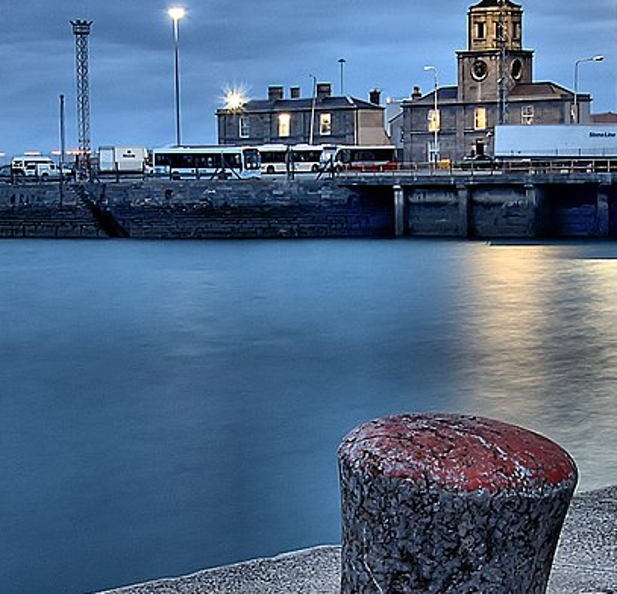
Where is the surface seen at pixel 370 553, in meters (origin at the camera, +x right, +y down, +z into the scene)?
(0.23, 0.93, 5.27)

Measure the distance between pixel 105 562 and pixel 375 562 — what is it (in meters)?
8.93

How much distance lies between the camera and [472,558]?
204 inches

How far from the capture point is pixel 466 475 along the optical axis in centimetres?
511

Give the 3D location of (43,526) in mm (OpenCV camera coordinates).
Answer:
(-2821, 2442, 15395)

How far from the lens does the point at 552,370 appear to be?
3016 cm

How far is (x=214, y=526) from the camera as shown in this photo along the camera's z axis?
50.7 ft

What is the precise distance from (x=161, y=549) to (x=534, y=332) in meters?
24.6

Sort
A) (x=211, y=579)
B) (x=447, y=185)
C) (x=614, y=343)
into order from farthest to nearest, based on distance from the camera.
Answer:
1. (x=447, y=185)
2. (x=614, y=343)
3. (x=211, y=579)

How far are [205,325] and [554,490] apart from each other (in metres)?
35.7

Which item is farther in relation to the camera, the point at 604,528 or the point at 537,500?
the point at 604,528

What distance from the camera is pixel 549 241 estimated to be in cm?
7466

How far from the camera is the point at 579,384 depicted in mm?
27787

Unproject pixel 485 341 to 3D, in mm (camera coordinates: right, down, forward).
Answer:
(4375, 1103, 35822)

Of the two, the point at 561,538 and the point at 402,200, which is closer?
the point at 561,538

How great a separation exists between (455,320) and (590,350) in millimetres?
7998

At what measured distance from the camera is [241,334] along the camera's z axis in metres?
38.5

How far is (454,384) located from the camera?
28.1 metres

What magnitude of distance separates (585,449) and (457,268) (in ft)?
130

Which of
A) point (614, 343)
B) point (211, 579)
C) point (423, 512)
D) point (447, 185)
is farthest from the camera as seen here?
point (447, 185)

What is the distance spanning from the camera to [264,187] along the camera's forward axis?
78570 mm

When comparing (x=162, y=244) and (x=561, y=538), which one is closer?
(x=561, y=538)

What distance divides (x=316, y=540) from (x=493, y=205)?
62.5 meters
